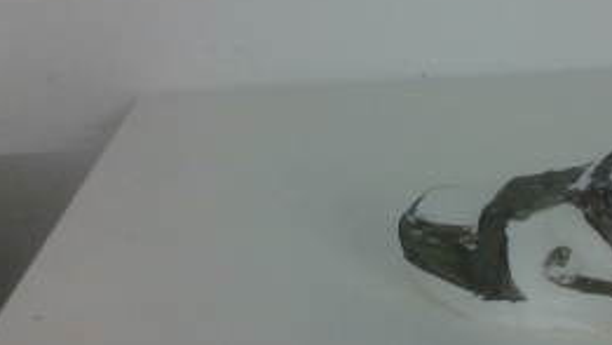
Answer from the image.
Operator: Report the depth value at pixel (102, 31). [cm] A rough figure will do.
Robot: 65 centimeters
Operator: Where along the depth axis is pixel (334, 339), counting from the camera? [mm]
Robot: 414 millimeters
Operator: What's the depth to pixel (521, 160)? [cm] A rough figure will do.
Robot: 54 centimeters
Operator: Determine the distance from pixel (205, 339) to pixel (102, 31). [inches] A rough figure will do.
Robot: 11 inches
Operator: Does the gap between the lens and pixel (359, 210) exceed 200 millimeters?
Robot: yes
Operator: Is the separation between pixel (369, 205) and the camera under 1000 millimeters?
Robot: yes
